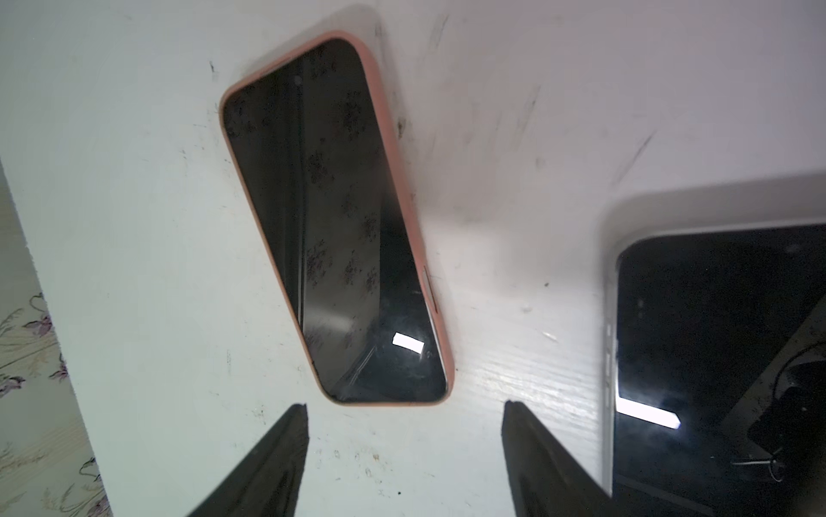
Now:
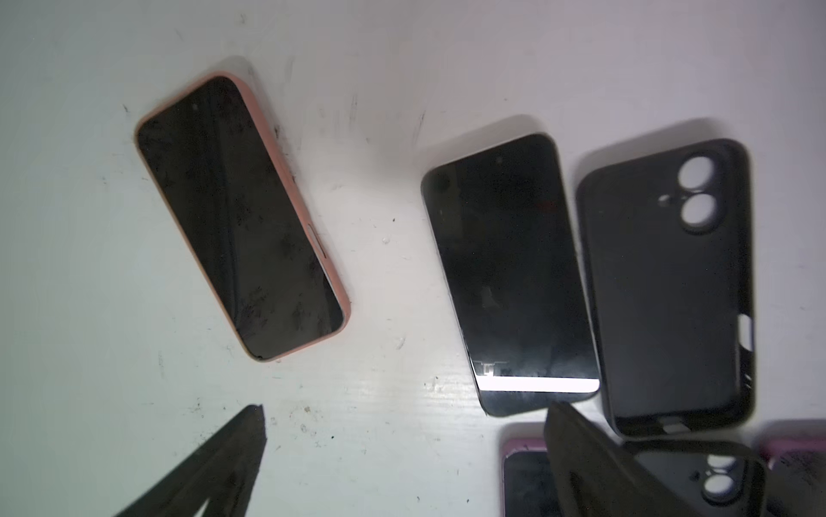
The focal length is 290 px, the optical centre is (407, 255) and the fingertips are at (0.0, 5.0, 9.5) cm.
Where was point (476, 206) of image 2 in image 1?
[705, 313]
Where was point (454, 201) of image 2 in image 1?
[670, 294]
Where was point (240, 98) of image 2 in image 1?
[360, 73]
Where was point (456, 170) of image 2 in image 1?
[693, 251]
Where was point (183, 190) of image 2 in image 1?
[262, 180]
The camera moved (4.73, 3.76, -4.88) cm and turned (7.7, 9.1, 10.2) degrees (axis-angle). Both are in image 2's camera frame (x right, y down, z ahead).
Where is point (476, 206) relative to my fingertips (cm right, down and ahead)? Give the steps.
Match in image 1: (705, 313)
Lens distortion: small
With the camera's turn undone = (705, 313) rotated by (-7.7, -9.1, -10.2) degrees = (636, 299)
Shift in x = 636 − 476 = 160 px
Pixels from centre = 636 − 407 = 229 px
Depth = (focal length × move right − pixels from centre × move ahead) / shift = (290 × 4.73 − 229 × (-4.88)) / 160 = (1371.7 − (-1117.52)) / 160 = 2489.22 / 160 = 15.6 cm
Right of the camera ≈ 3.7 cm
Down from the camera ≈ -2.4 cm
Offset = (right, down, depth) − fingertips = (3.7, -2.4, 15.6) − (0.0, 5.0, 9.5) = (3.7, -7.4, 6.1) cm
Is that point where the fingertips would close? no
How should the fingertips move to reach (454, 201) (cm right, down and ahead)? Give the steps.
Match in image 1: (670, 294)
Lens distortion: small
With the camera's turn undone = (670, 294) rotated by (-7.7, -9.1, -10.2) degrees = (605, 288)
Shift in x = 605 − 454 = 151 px
Pixels from centre = 605 − 407 = 198 px
Depth = (focal length × move right − pixels from centre × move ahead) / shift = (290 × 4.73 − 198 × (-4.88)) / 151 = (1371.7 − (-966.24)) / 151 = 2337.94 / 151 = 15.5 cm
Right of the camera ≈ 2.5 cm
Down from the camera ≈ -2.7 cm
Offset = (right, down, depth) − fingertips = (2.5, -2.7, 15.5) − (0.0, 5.0, 9.5) = (2.5, -7.7, 6.0) cm
Is that point where the fingertips would close? no
